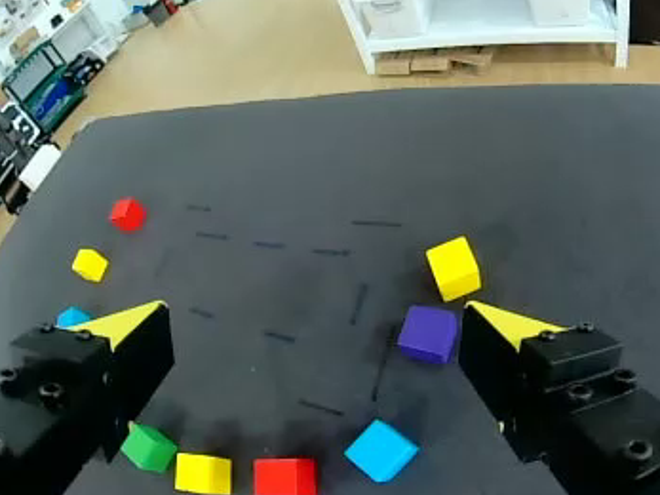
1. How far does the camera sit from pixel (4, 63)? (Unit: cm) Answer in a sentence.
Pixel (4, 63) sits 282.8 cm from the camera.
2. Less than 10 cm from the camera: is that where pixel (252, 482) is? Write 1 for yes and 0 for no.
0
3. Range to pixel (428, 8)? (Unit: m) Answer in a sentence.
Pixel (428, 8) has a depth from the camera of 1.443 m.
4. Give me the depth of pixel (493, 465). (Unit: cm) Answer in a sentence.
Pixel (493, 465) lies at roughly 21.4 cm from the camera.
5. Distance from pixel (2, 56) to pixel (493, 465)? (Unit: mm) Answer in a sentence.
The distance from pixel (493, 465) to pixel (2, 56) is 4778 mm.
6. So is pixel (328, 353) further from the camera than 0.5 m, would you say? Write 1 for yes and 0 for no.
0
